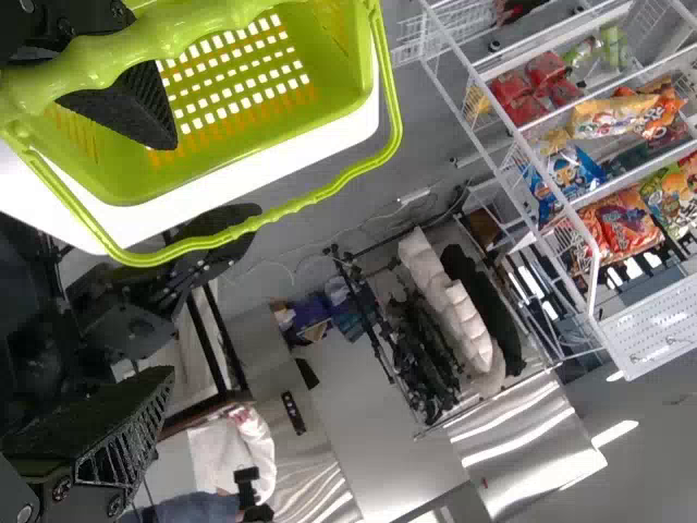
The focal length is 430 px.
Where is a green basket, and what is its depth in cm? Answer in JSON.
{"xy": [279, 68], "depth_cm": 40.2}
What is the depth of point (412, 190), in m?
3.086
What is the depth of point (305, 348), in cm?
491.2
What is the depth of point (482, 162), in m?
3.191
